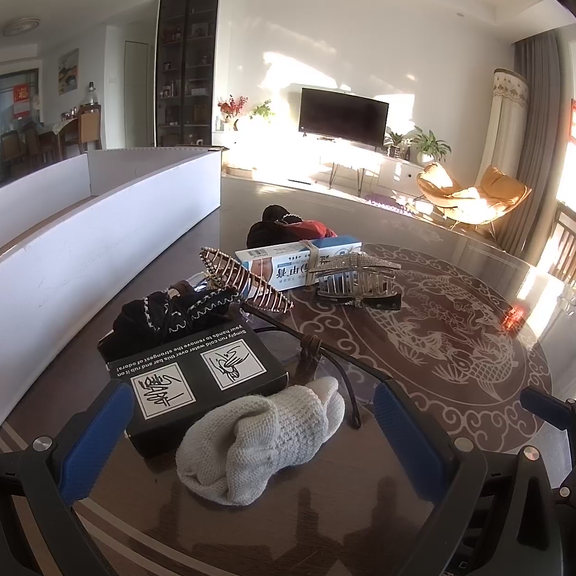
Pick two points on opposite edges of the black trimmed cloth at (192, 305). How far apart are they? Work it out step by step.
Physical span ≈ 9.3 cm
Endpoints: (112, 333), (236, 290)
Span in the image = √((236 - 112)² + (333 - 290)²) = 131 px
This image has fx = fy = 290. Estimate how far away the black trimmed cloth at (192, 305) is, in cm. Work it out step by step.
Depth = focal length × physical span / span in the image = 290 × 9.3 / 131 = 20.6 cm
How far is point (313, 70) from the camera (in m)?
2.158
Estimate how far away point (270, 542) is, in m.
0.112
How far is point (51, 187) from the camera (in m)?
0.404
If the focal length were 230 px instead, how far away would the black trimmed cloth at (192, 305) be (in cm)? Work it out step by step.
Depth = focal length × physical span / span in the image = 230 × 9.3 / 131 = 16.3 cm
